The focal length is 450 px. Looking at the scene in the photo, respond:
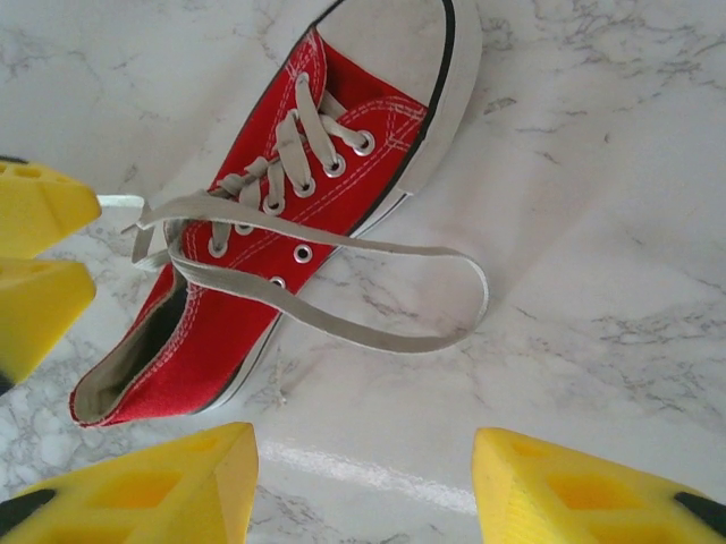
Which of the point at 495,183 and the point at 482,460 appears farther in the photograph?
the point at 495,183

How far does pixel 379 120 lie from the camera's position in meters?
0.182

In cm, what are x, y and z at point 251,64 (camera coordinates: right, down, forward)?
(-6.3, -12.0, 25.2)

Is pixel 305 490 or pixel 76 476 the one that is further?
pixel 305 490

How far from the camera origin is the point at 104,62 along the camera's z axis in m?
0.291

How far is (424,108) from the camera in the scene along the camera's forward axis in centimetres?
17.9

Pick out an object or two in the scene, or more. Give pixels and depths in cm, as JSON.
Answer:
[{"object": "shoe", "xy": [285, 227], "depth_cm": 18.5}]

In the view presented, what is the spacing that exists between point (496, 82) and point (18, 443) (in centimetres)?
39.0

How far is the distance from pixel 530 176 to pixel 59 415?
33.3 centimetres

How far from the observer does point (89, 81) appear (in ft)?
0.970

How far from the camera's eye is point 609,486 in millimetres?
69

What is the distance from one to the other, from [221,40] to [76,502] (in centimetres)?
26.3

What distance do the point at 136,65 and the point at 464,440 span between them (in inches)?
11.60

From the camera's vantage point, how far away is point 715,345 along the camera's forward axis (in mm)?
177

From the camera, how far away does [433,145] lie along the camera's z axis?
7.50 inches

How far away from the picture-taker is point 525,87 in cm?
20.2

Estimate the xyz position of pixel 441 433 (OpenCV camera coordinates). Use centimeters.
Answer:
(3.8, 7.6, 21.4)

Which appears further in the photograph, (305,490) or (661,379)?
(305,490)
